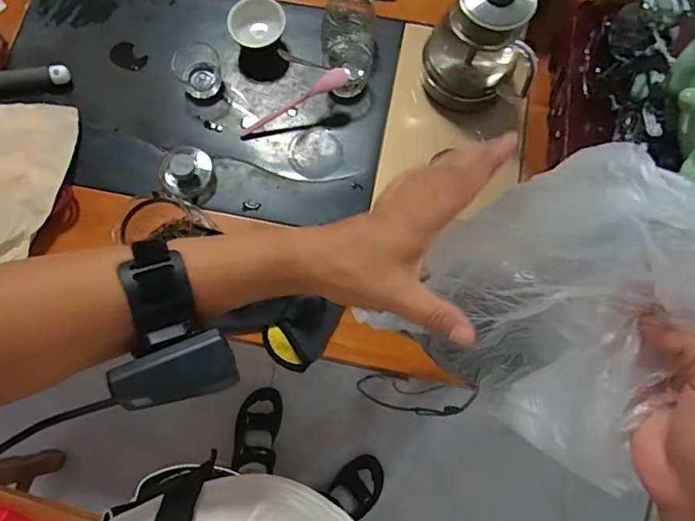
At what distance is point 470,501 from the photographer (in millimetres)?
1338

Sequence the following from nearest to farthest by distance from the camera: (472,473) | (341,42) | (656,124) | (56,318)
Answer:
(56,318) < (656,124) < (341,42) < (472,473)

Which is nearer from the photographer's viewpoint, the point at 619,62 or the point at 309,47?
the point at 619,62

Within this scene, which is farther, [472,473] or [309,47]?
[472,473]

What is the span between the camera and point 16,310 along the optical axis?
24.6cm

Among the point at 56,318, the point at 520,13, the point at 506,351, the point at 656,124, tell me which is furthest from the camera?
the point at 520,13

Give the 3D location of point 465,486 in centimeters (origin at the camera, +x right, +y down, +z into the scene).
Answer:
(31.3, 60.9, 133.9)

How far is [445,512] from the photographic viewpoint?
1333 mm

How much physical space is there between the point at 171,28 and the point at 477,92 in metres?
0.486

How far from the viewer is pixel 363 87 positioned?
2.442 feet

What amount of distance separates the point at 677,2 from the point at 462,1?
0.792ft

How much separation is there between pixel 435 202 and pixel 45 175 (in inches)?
23.63

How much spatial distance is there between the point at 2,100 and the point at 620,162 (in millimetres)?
821

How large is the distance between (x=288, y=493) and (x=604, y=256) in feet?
0.977

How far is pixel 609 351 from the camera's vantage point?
0.287 meters

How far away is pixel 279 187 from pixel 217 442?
0.881 m

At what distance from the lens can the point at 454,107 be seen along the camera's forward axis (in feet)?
2.486

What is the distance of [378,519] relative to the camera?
128.8 centimetres

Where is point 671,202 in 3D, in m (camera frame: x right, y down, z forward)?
(0.158, -0.029, 0.251)

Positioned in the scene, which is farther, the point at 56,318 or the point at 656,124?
the point at 656,124

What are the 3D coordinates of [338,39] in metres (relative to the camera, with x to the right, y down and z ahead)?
(-0.016, -0.336, 0.743)

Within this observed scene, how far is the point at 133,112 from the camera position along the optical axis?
741 mm

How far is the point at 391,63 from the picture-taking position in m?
0.763
